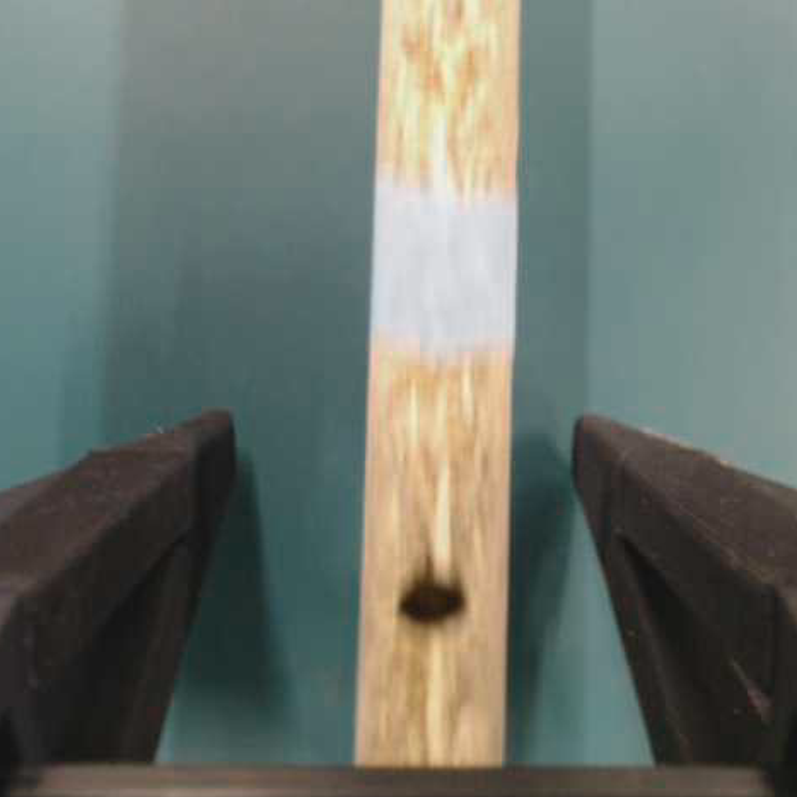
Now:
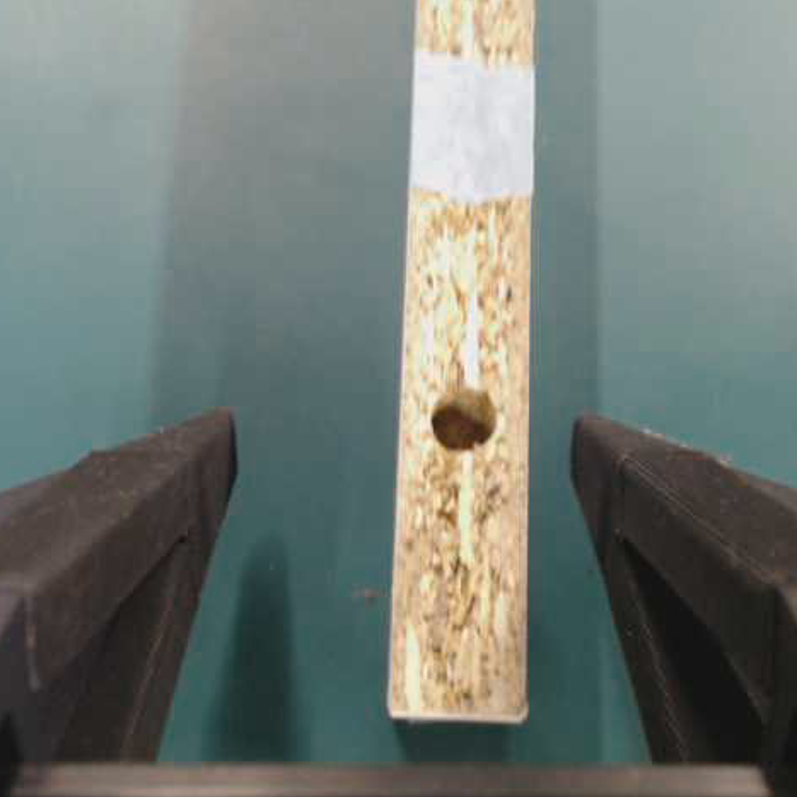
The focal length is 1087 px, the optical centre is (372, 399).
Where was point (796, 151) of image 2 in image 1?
[796, 197]
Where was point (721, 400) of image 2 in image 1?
hidden
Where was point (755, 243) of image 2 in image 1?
[747, 300]
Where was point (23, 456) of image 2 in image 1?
out of view
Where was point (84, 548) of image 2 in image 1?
on the gripper
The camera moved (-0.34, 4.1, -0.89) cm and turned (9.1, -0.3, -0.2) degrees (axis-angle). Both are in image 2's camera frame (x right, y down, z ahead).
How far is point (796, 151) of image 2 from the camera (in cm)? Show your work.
Same point in image 1: (796, 197)
Lens distortion: small
Corrected for the turn = (796, 197) rotated by (-9.1, 0.3, 0.2) degrees = (796, 373)
Parallax in y = 373 - 151 = 222 px
Pixels from centre = 373 - 399 = -26 px
Depth = (focal length · move down - pixels from centre · move ahead) / parallax = (1087 · 4.1 - (-26) · (-0.89)) / 222 = (4456.7 - 23.14) / 222 = 4433.56 / 222 = 20.0 cm
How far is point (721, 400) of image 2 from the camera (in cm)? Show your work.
Same point in image 1: hidden, so can't triangulate
Estimated depth ≈ 18.8 cm
